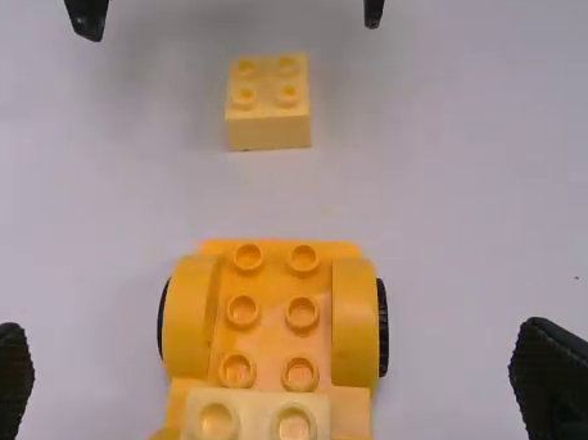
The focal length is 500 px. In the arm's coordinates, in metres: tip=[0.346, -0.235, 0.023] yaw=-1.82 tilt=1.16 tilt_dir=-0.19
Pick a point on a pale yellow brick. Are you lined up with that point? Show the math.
Pale yellow brick: at (253, 435)
Where the gripper would land if lowered vertically: (287, 383)
Gap right in the image ≈ -0.008 m
Gap up in the image ≈ -0.010 m
Image right, in the arm's axes = (cos(yaw), sin(yaw)) = (cos(-1.82), sin(-1.82)) = (-0.247, -0.969)
Image up, in the arm's axes = (-sin(yaw), cos(yaw)) = (0.969, -0.247)
Move = gap right · image right + gap up · image up = -0.008 · (-0.247, -0.969) + (-0.010) · (0.969, -0.247) = (-0.008, 0.010) m
Goal = tip + move = (0.346, -0.235) + (-0.008, 0.010) = (0.338, -0.225) m
Distance to move = √((-0.008)² + 0.010²) = 0.013 m
Lined up (within 0.02 m)? 0.013 < 0.02, so yes
